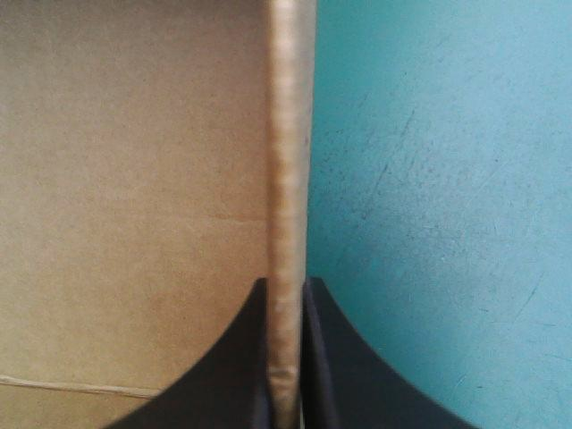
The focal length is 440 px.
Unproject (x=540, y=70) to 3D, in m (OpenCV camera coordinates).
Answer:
(0.214, -0.104, 0.374)

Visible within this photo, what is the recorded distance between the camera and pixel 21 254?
200 mm

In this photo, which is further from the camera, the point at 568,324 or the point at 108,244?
the point at 568,324

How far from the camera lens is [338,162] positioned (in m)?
0.405

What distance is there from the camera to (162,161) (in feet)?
0.606

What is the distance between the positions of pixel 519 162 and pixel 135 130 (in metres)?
0.309

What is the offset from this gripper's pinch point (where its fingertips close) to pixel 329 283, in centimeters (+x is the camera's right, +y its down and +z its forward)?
(3.7, 4.6, 25.9)

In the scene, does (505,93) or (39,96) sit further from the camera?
(505,93)

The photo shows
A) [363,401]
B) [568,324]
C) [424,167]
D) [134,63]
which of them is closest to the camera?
[363,401]

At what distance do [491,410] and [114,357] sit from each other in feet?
0.894

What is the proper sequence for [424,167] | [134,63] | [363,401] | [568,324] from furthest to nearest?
1. [424,167]
2. [568,324]
3. [134,63]
4. [363,401]

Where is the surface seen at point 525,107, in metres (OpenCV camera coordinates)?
(0.200, -0.072, 0.370)

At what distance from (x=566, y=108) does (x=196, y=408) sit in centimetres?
39.5

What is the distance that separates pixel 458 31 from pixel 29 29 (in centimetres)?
35.1

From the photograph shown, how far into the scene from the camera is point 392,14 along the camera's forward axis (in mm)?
424

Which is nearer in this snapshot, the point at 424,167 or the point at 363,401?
the point at 363,401

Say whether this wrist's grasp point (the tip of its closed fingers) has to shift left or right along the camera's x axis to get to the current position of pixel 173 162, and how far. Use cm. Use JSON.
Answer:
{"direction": "left", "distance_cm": 4.8}

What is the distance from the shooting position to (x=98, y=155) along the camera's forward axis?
18.7 centimetres

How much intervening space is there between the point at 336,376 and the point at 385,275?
307 millimetres

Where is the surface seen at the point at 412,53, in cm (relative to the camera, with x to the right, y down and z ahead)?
(11.8, -13.0, 40.9)

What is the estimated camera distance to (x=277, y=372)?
8.8 centimetres

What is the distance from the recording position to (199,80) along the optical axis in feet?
0.576

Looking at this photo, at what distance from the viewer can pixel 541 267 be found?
0.339 m

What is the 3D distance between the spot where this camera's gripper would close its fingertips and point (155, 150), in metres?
0.097

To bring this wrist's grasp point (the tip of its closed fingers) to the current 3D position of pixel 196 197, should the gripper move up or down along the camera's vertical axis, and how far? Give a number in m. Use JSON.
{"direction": "up", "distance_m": 0.031}

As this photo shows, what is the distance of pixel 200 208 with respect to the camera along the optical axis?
18.7 centimetres

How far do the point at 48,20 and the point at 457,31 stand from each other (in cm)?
34.4
